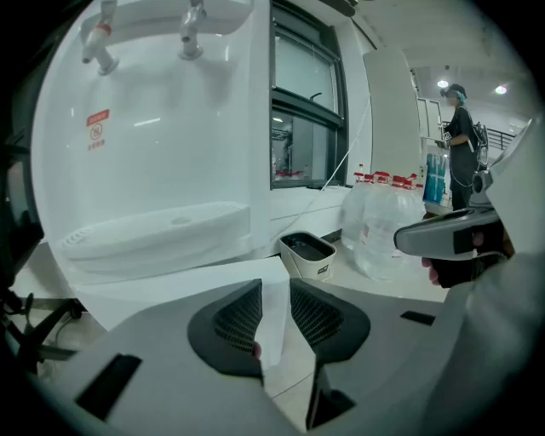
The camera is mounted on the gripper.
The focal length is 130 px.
Checking: how far is point column 264, row 174 from my camera right now, in cm? No need to be exact. Don't use digits. thirteen centimetres
Checking: how far is point column 177, row 266 from my camera right now, in cm? No need to be exact. Don't use digits. eleven centimetres
Checking: how far is point column 262, row 175 from my camera right now, in cm? No need to be exact. Don't use digits. thirteen centimetres
